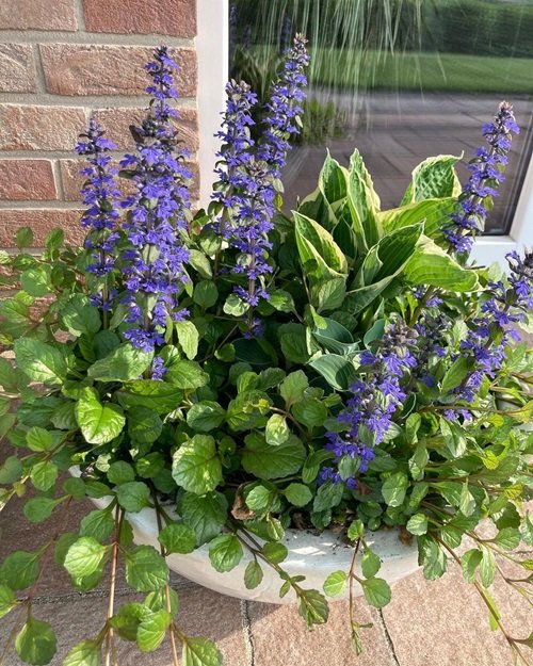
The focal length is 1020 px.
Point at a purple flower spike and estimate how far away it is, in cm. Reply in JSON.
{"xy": [155, 215], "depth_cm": 87.7}
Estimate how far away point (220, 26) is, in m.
1.355
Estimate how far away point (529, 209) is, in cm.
174.6
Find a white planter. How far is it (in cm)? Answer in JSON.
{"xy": [297, 561], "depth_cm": 100.1}
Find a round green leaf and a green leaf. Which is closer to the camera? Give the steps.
Round green leaf: at (197, 465), depth ≈ 97.2 cm
Green leaf: at (362, 202), depth ≈ 114.8 cm
Depths: 97.2 < 114.8
Closer: round green leaf
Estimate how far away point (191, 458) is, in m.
0.970
